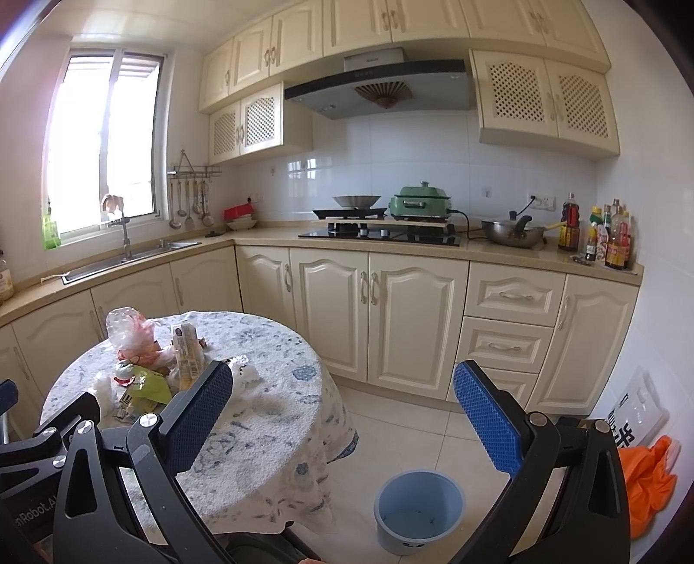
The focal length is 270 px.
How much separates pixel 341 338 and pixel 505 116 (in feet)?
4.033

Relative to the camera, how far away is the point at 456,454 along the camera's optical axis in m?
0.832

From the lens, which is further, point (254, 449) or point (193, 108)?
point (193, 108)

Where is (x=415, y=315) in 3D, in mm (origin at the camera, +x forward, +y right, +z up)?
(1001, 287, -117)

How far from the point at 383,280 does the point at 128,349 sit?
877mm

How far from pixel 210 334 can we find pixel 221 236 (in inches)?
46.36

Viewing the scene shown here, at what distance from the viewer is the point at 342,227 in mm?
1303

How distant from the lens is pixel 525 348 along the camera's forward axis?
819 millimetres

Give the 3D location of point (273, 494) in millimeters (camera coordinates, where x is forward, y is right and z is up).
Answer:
(205, -68, -213)

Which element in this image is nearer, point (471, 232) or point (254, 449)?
point (254, 449)

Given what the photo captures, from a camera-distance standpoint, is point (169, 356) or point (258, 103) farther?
point (258, 103)

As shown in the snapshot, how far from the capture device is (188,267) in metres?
1.105

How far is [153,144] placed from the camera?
1.285 m

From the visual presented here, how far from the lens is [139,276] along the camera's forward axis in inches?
34.70

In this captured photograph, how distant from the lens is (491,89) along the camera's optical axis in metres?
0.760

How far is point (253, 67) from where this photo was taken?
1110 mm

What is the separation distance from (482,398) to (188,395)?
104mm

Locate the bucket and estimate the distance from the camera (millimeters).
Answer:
(418, 505), 592 millimeters
